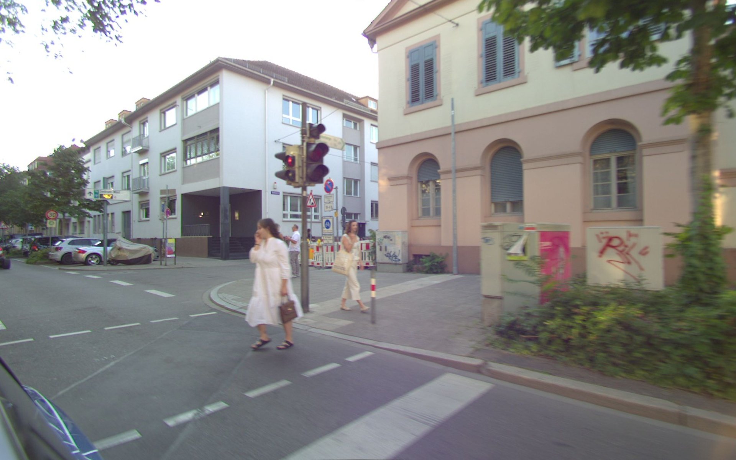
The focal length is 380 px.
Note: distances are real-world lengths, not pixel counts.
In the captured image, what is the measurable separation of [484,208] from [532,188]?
59.3 inches

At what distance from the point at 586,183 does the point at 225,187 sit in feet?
58.2

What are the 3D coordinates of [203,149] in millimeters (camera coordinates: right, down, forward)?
(-9732, -4698, 23411)

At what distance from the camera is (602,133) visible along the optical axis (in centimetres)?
968

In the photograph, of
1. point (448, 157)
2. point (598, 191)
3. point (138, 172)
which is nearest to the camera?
point (598, 191)

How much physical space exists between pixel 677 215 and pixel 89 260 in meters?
23.5

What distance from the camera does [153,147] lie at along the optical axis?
28.1 m

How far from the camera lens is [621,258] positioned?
6847mm

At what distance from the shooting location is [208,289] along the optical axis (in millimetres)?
11572

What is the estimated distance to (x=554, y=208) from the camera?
10.1 meters

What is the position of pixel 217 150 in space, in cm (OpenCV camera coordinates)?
(-846, -445, 2243)

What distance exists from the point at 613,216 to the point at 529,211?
6.40ft

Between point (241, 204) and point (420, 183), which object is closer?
point (420, 183)

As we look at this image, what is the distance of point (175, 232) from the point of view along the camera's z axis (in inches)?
997

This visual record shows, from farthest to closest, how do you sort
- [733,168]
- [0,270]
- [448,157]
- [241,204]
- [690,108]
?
[241,204] → [0,270] → [448,157] → [733,168] → [690,108]

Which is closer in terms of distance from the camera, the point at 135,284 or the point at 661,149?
the point at 661,149

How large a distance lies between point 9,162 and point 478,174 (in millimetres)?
57864

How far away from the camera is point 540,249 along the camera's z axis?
5.25 m

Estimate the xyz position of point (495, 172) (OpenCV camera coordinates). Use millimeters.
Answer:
(4042, -1658, 11630)

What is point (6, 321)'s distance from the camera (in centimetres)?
702

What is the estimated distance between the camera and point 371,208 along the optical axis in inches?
1209

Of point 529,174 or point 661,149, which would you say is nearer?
point 661,149

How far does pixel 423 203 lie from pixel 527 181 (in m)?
3.75
